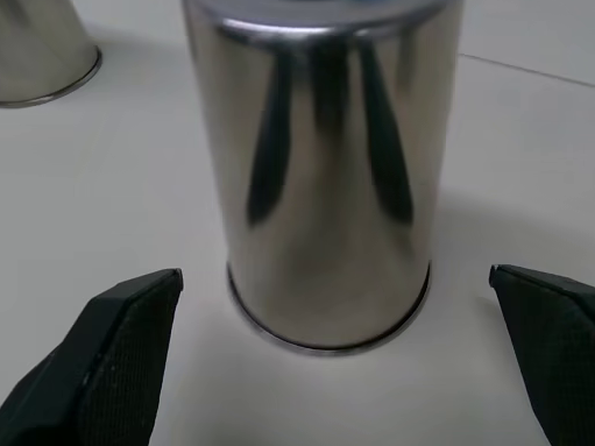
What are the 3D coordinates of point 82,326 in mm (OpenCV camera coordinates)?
(-33, 16, 69)

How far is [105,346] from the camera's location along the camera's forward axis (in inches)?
2.56

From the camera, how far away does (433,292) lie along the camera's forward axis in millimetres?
131

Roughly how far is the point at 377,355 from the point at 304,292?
0.094 ft

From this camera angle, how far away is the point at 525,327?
0.088 m

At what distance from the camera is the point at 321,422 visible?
0.108 m

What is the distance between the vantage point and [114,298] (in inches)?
3.00

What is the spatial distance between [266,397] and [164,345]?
3.5 cm

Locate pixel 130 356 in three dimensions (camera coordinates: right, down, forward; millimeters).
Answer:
(-26, 21, 71)

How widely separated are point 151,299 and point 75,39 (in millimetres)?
183

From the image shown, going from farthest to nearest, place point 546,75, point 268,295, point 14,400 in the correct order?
point 546,75, point 268,295, point 14,400

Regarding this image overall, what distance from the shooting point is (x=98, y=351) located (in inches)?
2.51

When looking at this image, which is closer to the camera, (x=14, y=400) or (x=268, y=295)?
(x=14, y=400)

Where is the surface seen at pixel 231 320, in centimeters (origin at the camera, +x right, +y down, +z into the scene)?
(-1.9, 2.8, 12.9)

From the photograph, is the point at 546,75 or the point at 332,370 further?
the point at 546,75

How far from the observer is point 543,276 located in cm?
8.9

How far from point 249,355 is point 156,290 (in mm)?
44

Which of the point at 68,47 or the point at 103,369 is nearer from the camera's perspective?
the point at 103,369

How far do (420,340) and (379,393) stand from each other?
0.062 feet

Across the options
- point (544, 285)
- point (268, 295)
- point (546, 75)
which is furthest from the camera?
point (546, 75)

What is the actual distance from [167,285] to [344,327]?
0.049 m

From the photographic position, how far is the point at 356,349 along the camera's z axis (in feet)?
0.401

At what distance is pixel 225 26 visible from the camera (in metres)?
0.077
